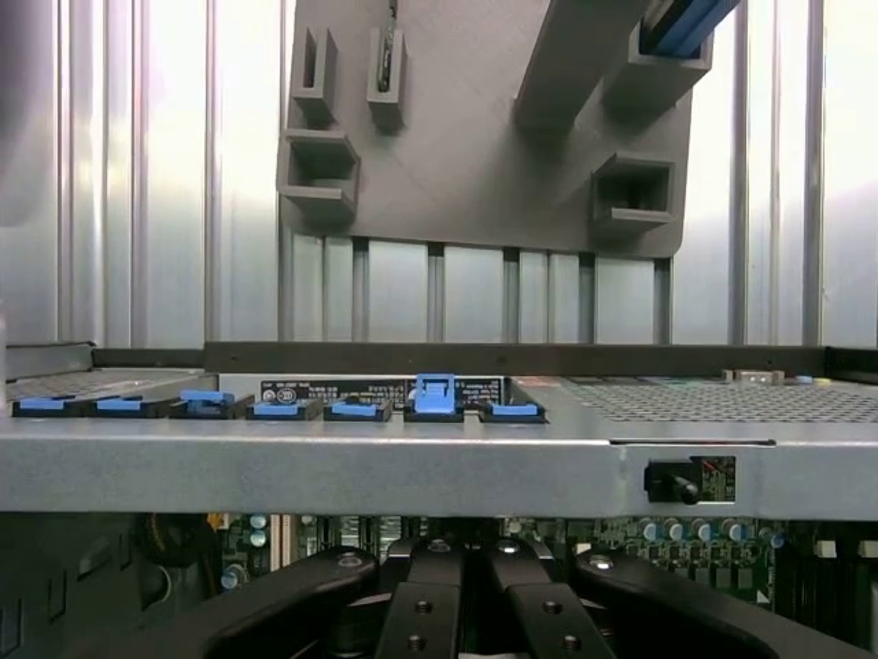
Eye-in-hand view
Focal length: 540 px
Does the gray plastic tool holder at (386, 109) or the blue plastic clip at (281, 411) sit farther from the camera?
Probably the gray plastic tool holder.

